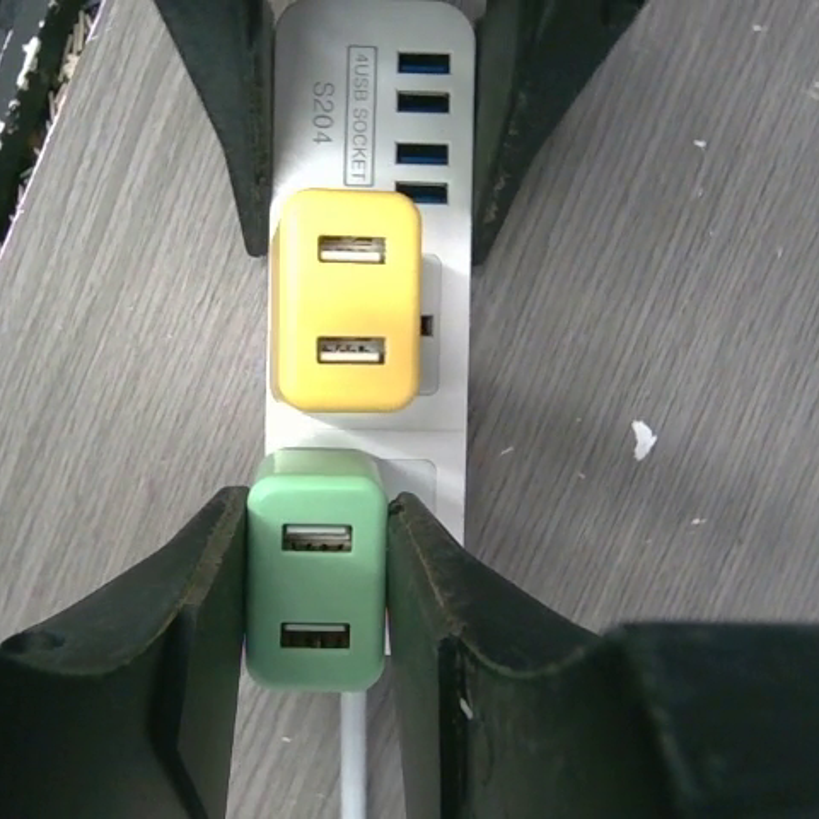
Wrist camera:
Input: Sweeping upward from the bottom border of the picture, would the white power strip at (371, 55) be reached before the green USB plug at (314, 495)?
Output: no
Input: Trimming the picture strip by strip from its bottom, does the white power strip survive longer than the yellow USB plug at (345, 246)?
Output: yes
Input: If a level laser beam moves upward across the image from its bottom, which of the green USB plug at (314, 495) or the yellow USB plug at (345, 246) does it cross first?
Output: the green USB plug
